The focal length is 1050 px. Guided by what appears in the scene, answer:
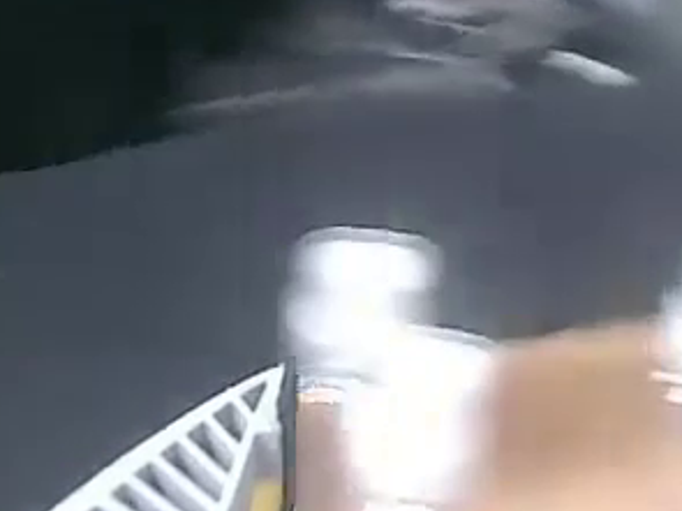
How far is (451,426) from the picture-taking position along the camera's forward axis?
39.9 centimetres

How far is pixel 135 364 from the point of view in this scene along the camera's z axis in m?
0.435

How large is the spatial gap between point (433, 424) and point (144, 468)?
30.0 cm

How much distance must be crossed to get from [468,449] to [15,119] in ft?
1.787

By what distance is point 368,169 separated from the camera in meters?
0.510

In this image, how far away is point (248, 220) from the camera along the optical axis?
1.609 feet

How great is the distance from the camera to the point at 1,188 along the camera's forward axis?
0.521m

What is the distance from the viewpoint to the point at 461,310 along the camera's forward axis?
0.445m

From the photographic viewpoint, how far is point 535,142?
1.711 feet

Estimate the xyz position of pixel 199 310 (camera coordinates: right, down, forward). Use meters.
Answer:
(-0.060, 0.023, 0.453)

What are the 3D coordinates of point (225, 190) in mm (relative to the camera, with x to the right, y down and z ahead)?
(-55, -31, 507)

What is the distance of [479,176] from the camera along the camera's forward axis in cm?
50.4

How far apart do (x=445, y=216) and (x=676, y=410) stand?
14.0 cm

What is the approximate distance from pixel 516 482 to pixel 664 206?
16.9 centimetres

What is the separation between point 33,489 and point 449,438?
153mm

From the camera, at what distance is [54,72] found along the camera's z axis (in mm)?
824

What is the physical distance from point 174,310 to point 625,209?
8.27 inches

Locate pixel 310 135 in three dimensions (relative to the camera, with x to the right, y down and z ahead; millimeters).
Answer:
(-15, -61, 532)
